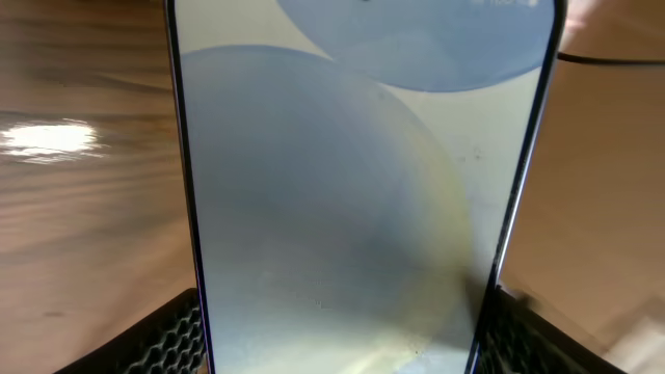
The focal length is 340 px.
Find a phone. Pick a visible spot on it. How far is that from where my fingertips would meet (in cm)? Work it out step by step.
Where the fingertips would meet: pixel (330, 307), depth ≈ 9.5 cm
Phone: pixel (358, 103), depth ≈ 6.9 cm
Forward = object depth - fingertip depth = 6.9 - 9.5 = -2.6 cm
Right of the fingertips ≈ 0.6 cm
Down from the fingertips ≈ -5.1 cm
Distance = √(forward² + right² + down²) = √((-2.6)² + 0.6² + (-5.1)²) = 5.8 cm
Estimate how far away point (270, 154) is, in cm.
7.3
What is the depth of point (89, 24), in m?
0.096
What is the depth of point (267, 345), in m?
0.091
